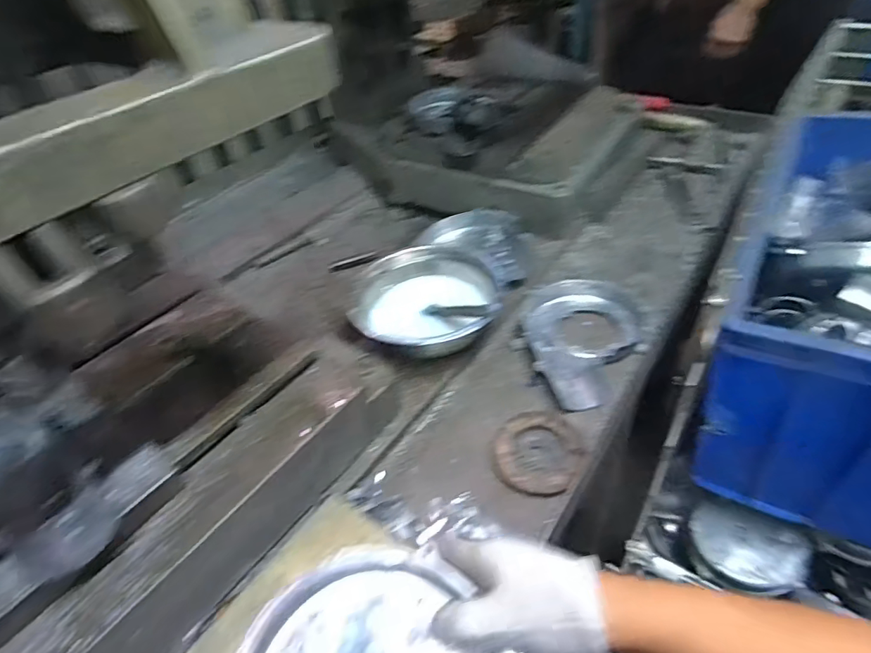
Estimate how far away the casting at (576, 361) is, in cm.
60.8
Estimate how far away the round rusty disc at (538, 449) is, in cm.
50.7
